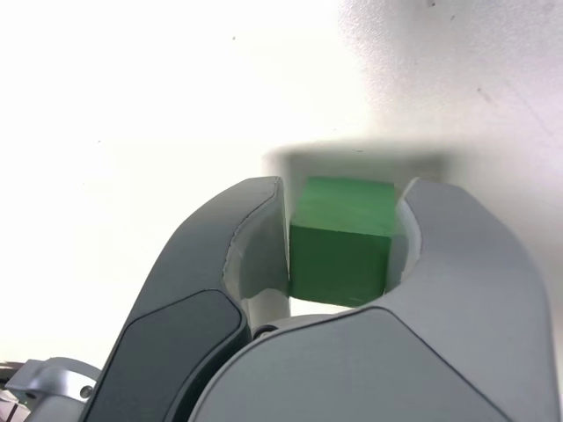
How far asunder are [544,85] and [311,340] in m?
0.12

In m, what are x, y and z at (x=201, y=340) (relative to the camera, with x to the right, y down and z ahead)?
(-0.015, 0.025, 0.066)

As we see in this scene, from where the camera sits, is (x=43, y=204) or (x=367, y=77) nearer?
(x=367, y=77)

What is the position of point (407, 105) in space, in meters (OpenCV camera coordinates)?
(0.050, -0.041, 0.132)

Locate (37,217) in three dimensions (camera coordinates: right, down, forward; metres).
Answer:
(-0.160, 0.004, 0.225)

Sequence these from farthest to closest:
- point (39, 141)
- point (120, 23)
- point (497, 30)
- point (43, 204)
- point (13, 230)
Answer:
point (13, 230) → point (43, 204) → point (39, 141) → point (120, 23) → point (497, 30)

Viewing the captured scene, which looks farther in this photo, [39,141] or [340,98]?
[39,141]

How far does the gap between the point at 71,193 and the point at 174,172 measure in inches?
2.99

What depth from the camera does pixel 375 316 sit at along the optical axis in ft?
0.20

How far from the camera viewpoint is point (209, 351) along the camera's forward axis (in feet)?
0.21

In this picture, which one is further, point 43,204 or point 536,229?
point 43,204

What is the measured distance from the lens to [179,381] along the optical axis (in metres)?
0.06

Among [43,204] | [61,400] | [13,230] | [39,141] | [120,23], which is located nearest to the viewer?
[120,23]

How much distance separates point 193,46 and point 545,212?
161mm

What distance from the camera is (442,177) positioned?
0.475 ft

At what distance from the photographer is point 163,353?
0.07 metres

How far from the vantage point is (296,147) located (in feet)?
0.50

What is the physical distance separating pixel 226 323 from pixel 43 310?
0.30m

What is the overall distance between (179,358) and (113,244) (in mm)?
181

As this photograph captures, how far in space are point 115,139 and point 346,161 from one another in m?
0.12

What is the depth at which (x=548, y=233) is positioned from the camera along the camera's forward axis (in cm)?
14.8

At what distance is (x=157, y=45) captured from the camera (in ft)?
0.47

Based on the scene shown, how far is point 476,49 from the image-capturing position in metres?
0.12
